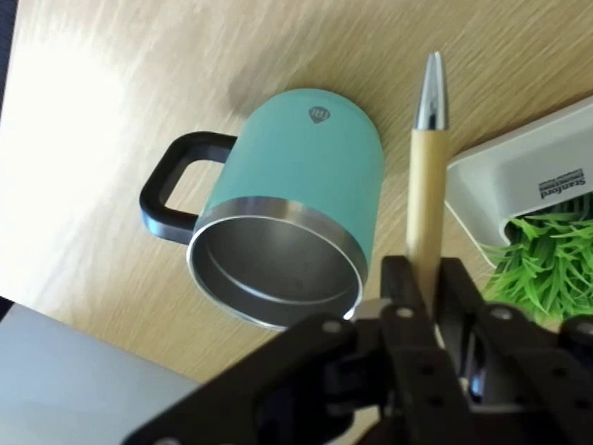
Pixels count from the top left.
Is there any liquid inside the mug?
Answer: No
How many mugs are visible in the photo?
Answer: One mug
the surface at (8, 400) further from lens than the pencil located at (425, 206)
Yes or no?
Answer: Yes.
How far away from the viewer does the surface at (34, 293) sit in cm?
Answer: 53.9 centimeters, roughly.
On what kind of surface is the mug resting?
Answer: A light wood-grain tabletop
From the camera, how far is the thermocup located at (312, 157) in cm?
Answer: Around 25.7 centimeters.
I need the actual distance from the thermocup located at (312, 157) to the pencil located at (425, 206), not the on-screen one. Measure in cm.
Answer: Looks like 10.8 centimeters.
